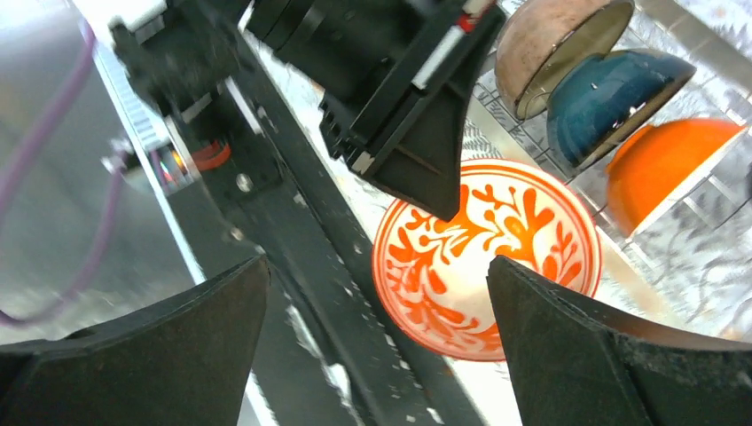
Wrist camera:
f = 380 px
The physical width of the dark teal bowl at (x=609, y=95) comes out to 7 cm.
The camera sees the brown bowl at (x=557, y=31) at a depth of 30 cm.
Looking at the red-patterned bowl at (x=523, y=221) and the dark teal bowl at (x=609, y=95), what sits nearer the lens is the red-patterned bowl.
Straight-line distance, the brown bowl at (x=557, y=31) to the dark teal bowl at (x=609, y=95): 6 cm.
